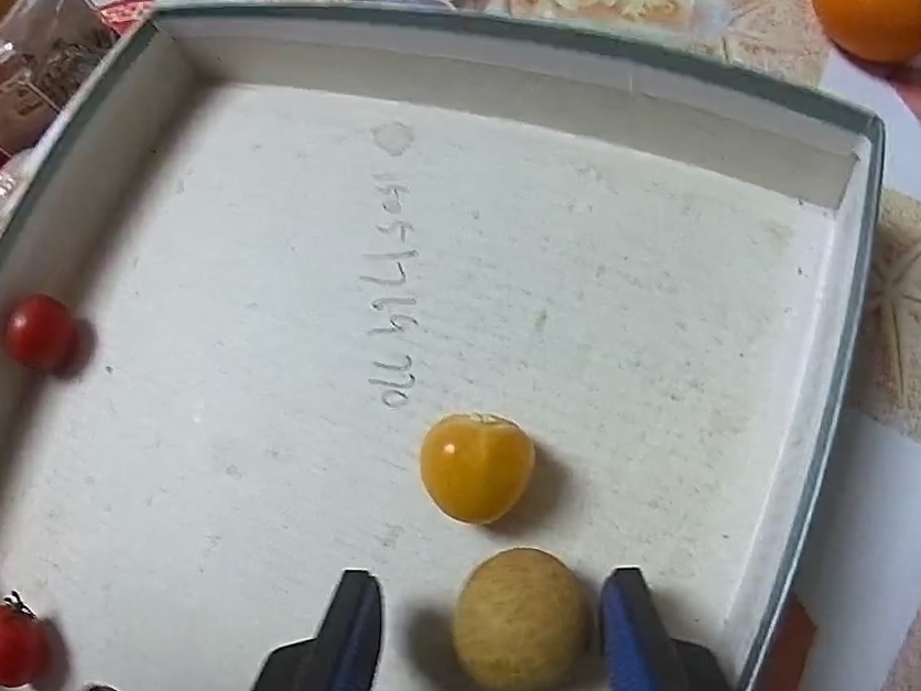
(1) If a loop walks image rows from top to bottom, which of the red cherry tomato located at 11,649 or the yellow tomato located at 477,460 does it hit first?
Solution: The yellow tomato
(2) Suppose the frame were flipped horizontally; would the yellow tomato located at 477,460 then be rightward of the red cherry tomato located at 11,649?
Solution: No
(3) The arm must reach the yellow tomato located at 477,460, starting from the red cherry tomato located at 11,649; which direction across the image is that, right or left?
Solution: Right
